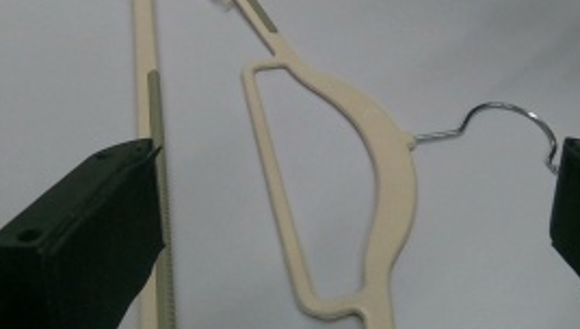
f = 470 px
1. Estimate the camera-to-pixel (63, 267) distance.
65mm
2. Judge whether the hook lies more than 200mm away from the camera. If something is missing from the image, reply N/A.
yes
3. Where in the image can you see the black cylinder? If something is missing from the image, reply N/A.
N/A
